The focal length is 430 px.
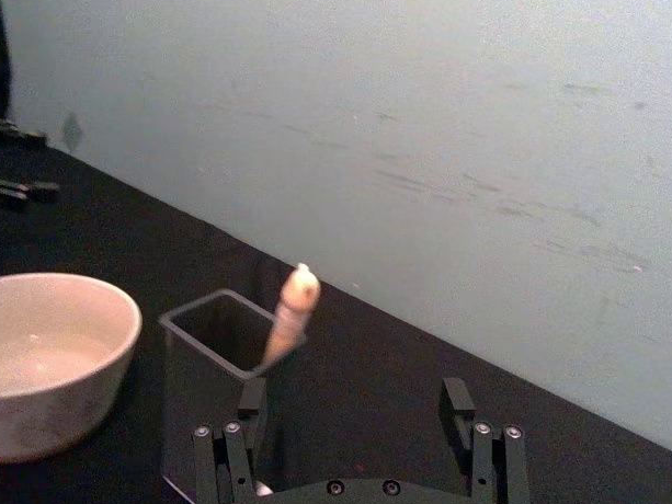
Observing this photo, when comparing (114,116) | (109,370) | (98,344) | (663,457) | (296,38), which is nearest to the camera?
(109,370)

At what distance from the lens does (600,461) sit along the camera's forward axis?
36.7cm

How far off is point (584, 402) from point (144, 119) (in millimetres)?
708

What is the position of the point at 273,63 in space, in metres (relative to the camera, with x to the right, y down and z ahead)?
(-0.077, -0.232, 0.529)

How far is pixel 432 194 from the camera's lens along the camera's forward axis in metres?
0.465

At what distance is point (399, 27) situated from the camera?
0.441 metres

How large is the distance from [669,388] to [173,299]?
19.14 inches

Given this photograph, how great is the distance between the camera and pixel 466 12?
1.329 ft

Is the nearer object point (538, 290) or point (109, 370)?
point (109, 370)

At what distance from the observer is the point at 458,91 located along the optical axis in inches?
16.77

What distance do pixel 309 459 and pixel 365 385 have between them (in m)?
0.099

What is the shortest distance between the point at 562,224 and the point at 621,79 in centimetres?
12.9

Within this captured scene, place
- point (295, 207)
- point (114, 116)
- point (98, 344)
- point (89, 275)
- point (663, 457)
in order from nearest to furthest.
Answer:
point (98, 344) < point (663, 457) < point (89, 275) < point (295, 207) < point (114, 116)

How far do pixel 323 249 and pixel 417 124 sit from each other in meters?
0.195

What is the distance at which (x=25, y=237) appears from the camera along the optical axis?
509 millimetres

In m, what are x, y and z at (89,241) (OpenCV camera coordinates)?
(-0.306, -0.013, 0.530)

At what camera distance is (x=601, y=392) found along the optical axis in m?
0.424

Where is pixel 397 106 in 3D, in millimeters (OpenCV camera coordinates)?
(66, -155, 462)

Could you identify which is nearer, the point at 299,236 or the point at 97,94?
the point at 299,236

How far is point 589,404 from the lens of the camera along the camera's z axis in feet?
1.421

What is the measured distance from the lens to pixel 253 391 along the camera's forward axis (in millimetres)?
149

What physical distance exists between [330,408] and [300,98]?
35.7 cm

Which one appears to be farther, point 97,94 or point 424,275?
point 97,94
